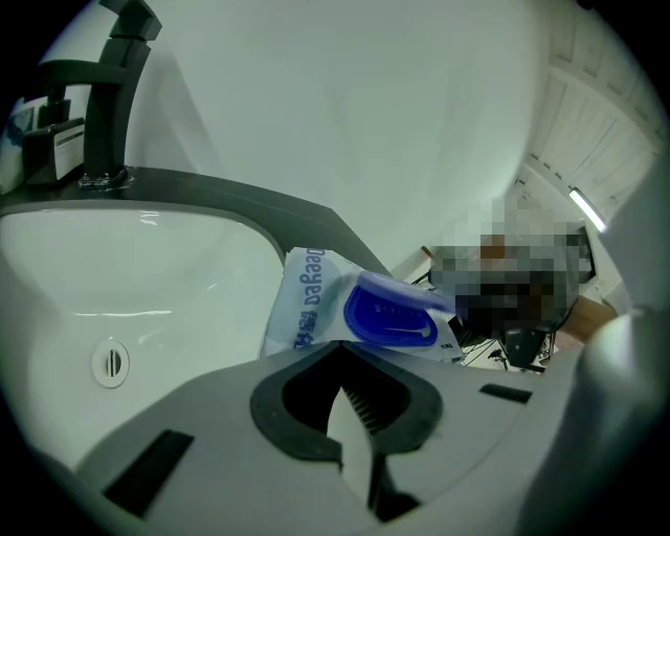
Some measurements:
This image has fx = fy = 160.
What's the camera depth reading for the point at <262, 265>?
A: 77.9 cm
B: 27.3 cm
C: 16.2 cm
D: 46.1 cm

C: 16.2 cm

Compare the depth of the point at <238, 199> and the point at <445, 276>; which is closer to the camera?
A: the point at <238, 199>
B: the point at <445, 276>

B: the point at <445, 276>

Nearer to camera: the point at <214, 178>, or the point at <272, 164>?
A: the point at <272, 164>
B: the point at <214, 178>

B: the point at <214, 178>

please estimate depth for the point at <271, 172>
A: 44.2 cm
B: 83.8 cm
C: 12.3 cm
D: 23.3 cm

D: 23.3 cm

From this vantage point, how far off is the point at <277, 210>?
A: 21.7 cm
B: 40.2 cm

A: 21.7 cm

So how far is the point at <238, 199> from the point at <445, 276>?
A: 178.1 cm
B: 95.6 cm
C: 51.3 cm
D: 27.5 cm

D: 27.5 cm

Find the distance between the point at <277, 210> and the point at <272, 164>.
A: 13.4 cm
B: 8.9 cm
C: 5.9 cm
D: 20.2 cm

B: 8.9 cm

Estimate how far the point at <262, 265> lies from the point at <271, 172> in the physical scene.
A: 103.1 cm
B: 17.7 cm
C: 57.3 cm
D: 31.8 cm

B: 17.7 cm

